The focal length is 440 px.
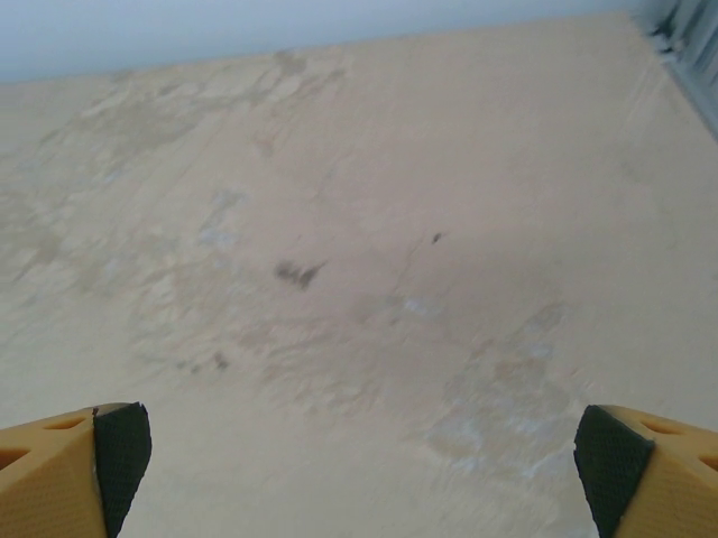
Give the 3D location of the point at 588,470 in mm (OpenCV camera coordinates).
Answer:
(48, 42, 90)

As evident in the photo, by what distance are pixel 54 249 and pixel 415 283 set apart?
0.275 m

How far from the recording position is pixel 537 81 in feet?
1.260

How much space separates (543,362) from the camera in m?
0.253

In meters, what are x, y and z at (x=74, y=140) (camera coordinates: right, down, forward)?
(-0.259, -0.116, 0.403)

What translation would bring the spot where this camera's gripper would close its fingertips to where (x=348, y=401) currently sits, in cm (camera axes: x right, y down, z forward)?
(-0.5, 4.3, 15.8)

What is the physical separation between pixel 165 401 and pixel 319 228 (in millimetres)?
151

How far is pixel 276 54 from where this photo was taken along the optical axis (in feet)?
1.458

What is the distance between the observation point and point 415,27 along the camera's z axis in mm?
489

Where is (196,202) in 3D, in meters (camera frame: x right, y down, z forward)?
(-0.125, -0.050, 0.346)

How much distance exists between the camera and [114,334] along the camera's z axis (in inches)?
11.44

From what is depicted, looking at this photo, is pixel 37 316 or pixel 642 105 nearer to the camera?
pixel 37 316

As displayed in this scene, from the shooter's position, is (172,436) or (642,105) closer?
(172,436)

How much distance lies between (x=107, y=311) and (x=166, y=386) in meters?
0.077

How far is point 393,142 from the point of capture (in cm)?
36.0

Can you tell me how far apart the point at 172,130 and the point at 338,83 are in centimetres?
15.7

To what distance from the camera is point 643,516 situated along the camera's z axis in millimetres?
73

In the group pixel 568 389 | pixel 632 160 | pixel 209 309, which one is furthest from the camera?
pixel 632 160

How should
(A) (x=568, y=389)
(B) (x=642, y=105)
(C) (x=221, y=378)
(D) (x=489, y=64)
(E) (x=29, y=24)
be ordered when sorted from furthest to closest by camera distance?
(E) (x=29, y=24) → (D) (x=489, y=64) → (B) (x=642, y=105) → (C) (x=221, y=378) → (A) (x=568, y=389)

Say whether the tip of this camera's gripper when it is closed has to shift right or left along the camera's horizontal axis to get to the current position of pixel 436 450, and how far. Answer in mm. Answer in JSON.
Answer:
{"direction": "right", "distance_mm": 42}

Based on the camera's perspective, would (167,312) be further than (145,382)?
Yes

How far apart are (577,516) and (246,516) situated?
16.4cm

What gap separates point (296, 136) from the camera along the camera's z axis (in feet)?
1.234

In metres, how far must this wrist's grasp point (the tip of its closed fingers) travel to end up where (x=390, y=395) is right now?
0.164

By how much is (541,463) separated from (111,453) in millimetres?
211

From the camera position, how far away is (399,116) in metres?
0.376

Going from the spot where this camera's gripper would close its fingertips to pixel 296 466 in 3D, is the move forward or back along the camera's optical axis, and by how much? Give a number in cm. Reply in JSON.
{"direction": "forward", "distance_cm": 14.2}
